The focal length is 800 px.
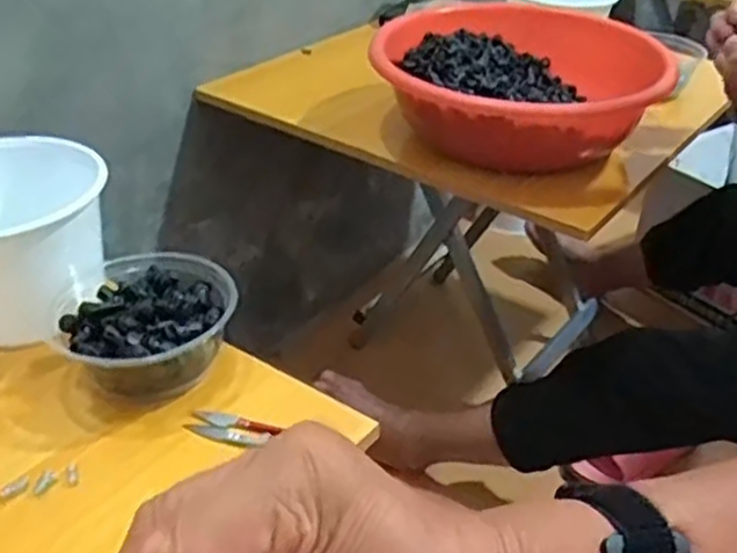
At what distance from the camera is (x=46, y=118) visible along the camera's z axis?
3.113 feet

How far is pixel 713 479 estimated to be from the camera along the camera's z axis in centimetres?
29.0

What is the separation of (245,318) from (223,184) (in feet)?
0.858

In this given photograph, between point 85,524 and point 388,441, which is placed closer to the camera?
point 85,524

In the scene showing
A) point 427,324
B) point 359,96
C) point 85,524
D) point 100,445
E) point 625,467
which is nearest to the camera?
point 85,524

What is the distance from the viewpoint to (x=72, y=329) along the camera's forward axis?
0.611 m

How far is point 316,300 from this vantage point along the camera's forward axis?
1495 millimetres

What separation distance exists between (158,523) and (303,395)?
1.266 ft

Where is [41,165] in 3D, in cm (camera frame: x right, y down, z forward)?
(-26.3, -8.9, 68.5)

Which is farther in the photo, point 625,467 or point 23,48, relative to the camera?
point 625,467

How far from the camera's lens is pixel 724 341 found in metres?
0.916

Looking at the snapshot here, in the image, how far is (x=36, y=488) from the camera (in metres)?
0.545

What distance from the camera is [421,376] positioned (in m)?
1.466

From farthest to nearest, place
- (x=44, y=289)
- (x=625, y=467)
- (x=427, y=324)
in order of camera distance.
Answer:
1. (x=427, y=324)
2. (x=625, y=467)
3. (x=44, y=289)

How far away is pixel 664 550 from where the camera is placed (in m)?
0.261

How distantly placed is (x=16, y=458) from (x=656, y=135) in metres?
0.828

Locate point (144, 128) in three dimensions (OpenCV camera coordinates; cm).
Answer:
(-27.9, -18.5, 105.0)

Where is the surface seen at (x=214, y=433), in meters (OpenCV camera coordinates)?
(-0.108, 0.112, 0.581)

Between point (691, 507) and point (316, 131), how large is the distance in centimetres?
79.6

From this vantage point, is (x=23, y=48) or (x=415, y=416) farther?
(x=415, y=416)

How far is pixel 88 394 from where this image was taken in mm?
617

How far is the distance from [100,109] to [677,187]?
96.3 centimetres

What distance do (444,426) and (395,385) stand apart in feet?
1.246
